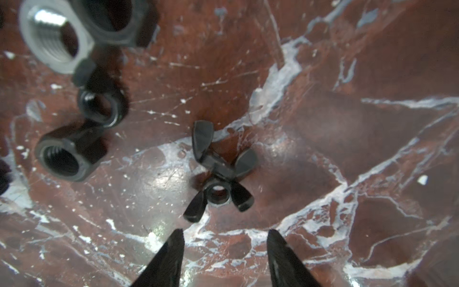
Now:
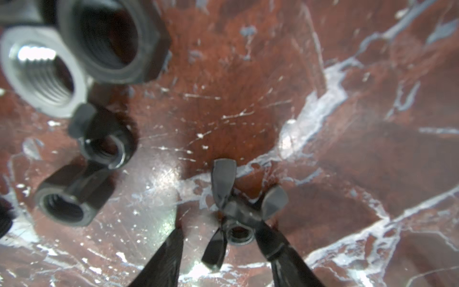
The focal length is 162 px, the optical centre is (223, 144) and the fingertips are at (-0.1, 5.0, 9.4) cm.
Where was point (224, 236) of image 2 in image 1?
[204, 195]
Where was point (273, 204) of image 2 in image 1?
[245, 163]
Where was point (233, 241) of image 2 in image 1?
[213, 202]
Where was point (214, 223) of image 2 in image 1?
[196, 187]
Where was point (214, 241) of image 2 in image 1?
[195, 199]
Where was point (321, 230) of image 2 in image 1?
[290, 194]
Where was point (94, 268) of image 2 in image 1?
[84, 237]
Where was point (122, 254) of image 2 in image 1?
[112, 221]
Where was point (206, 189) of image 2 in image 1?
[189, 152]
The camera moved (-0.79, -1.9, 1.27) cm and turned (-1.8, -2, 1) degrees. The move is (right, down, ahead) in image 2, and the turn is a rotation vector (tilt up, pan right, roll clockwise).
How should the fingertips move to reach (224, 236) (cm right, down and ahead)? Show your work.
In image 1: (204, 195)
Lens distortion: small
Without the rotation = (204, 195) rotated by (1.8, 2, -1) degrees = (211, 190)
Parallax in y = 190 - 236 = -46 px
Pixels from centre = 190 - 144 = 46 px
Depth = (focal length * move down - pixels from centre * move ahead) / parallax = (162 * (-1.9) - 46 * 1.27) / (-46) = (-307.8 - 58.42) / (-46) = -366.22 / (-46) = 8.0 cm
Right of the camera: about 0.0 cm
Down from the camera: about 4.2 cm
From the fingertips = (right, down, depth) - fingertips = (0.0, 4.2, 8.0) - (-0.1, 5.0, 9.4) = (0.1, -0.8, -1.4) cm
Is that point where the fingertips would close? maybe
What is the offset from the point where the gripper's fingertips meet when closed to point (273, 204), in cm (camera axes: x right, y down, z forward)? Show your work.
In image 1: (245, 163)
Lens distortion: small
Without the rotation = (245, 163) rotated by (1.8, 2, -1) degrees = (251, 158)
Parallax in y = 158 - 204 = -46 px
Pixels from centre = 158 - 144 = 14 px
Depth = (focal length * move down - pixels from centre * move ahead) / parallax = (162 * (-1.9) - 14 * 1.27) / (-46) = (-307.8 - 17.78) / (-46) = -325.58 / (-46) = 7.1 cm
Right of the camera = (x - centre x) * depth / focal length = (273 - 223) * 7.1 / 162 = 2.2 cm
Down from the camera = (y - centre y) * depth / focal length = (204 - 144) * 7.1 / 162 = 2.6 cm
From the fingertips = (right, down, depth) - fingertips = (2.2, 2.6, 7.1) - (-0.1, 5.0, 9.4) = (2.3, -2.4, -2.3) cm
Is that point where the fingertips would close? no
